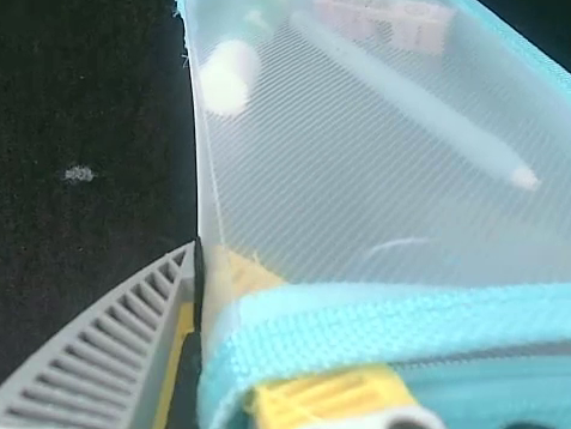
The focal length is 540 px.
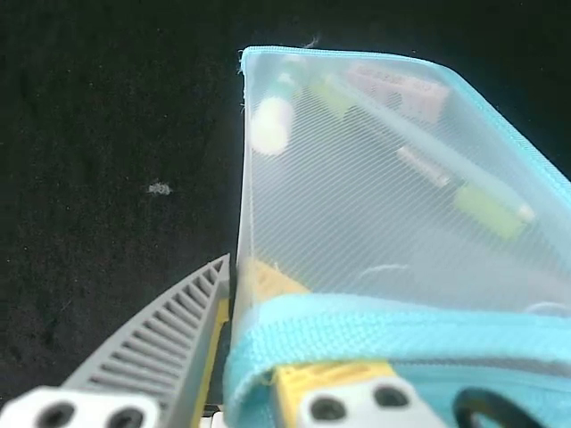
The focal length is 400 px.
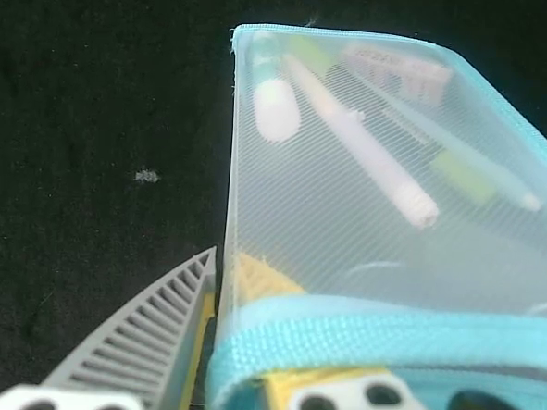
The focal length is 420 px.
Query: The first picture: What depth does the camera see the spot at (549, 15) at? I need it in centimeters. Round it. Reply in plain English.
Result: It's about 28 centimeters away.
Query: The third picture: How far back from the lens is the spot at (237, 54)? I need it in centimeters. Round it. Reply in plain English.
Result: Around 25 centimeters.
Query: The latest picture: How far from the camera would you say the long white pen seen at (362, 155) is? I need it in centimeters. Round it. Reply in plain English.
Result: 22 centimeters.
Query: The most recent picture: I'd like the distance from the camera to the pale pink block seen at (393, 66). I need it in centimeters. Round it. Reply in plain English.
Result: That's 23 centimeters.
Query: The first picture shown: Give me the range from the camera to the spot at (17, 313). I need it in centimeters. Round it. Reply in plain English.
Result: It's 27 centimeters away.
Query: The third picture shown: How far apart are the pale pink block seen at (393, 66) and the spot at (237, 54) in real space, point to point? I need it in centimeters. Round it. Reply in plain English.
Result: About 9 centimeters.
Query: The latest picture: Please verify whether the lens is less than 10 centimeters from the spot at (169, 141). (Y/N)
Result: N
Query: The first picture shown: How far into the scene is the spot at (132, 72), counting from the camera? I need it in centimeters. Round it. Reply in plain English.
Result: I'd estimate 26 centimeters.
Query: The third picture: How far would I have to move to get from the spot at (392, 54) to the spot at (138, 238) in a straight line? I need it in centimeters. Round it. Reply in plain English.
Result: Somewhere around 18 centimeters.
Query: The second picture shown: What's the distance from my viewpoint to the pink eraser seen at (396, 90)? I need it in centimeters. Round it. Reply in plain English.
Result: Maybe 25 centimeters.
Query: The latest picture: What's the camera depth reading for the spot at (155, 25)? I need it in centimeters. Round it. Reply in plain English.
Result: It's about 25 centimeters away.
